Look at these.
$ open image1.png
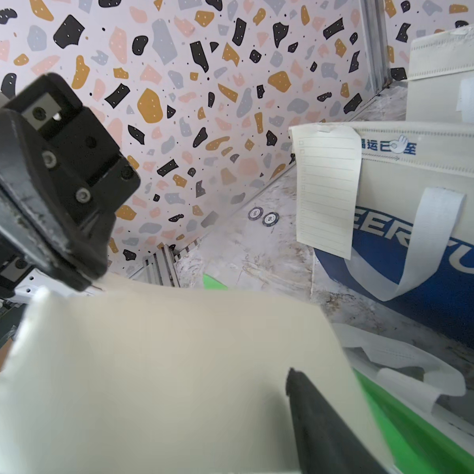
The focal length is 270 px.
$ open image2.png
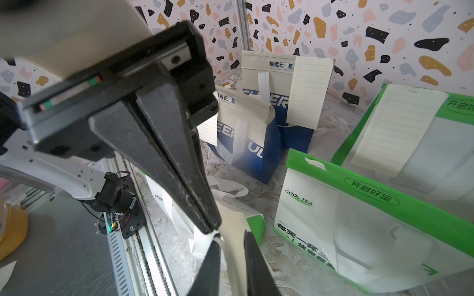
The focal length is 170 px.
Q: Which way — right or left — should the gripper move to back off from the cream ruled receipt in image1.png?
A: left
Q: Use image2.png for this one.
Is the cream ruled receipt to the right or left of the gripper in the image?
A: right
